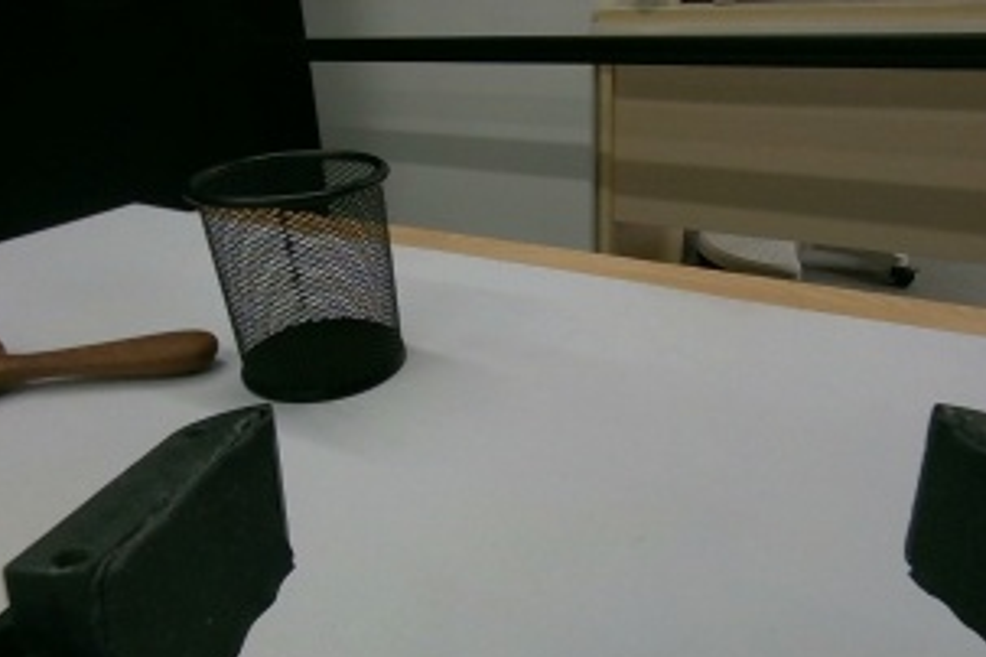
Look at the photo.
Please tell me how long the cup is. I need it in inches.
4.9 inches
Exceeds 1.5 inches in width: the cup? Yes or no?
Yes
I'd like the distance from the camera to the brush. I need it in inches.
13.5 inches
Along the viewing direction, how far away is the cup? I need it in inches.
11.9 inches
Estimate the distance that separates the cup at [301, 278] and the brush at [4, 369]. I need it in inches.
6.6 inches
